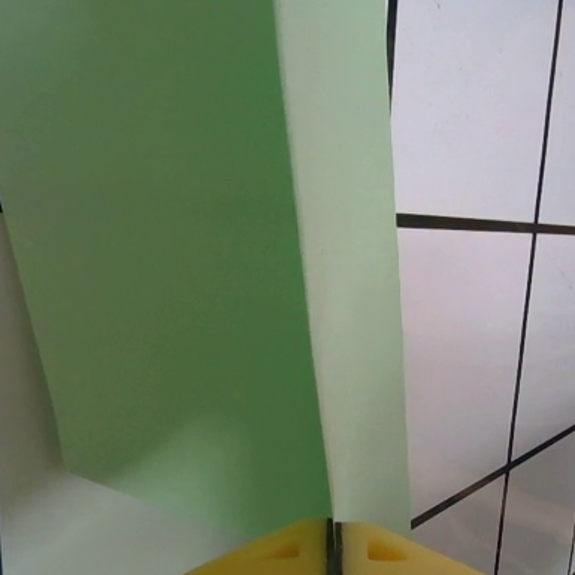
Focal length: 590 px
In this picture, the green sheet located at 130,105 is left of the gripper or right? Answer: Left.
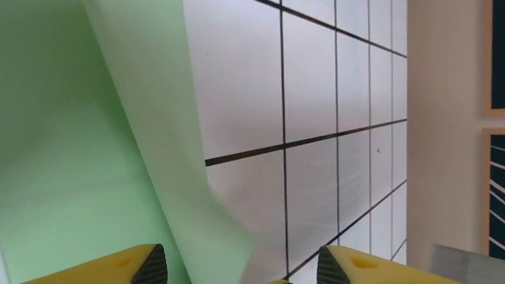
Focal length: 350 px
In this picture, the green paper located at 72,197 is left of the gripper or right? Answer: Left.
